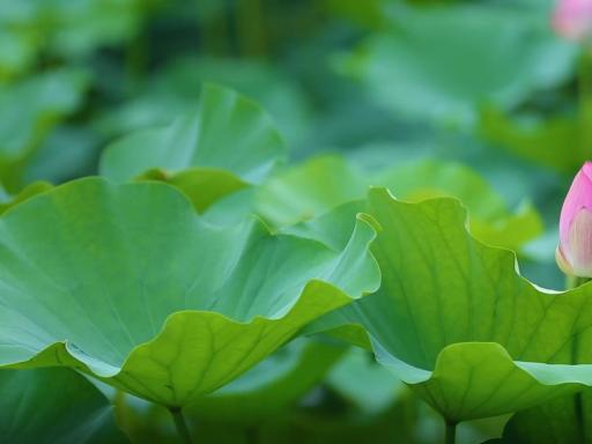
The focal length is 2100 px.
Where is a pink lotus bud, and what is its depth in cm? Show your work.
Position in the image: (587, 227)
Opposite edges: (586, 276), (591, 163)
Size in the image = sqrt((591 - 586)^2 + (276 - 163)^2) = 113 px
Physical size: about 10.9 cm
Distance = focal length * physical size / size in the image = 2100 * 10.9 / 113 = 202.6 cm
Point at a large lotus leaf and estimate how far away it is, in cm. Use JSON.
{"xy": [504, 320], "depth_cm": 209.1}
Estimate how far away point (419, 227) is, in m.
2.10
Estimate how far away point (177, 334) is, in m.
1.91
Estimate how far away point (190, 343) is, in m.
1.93
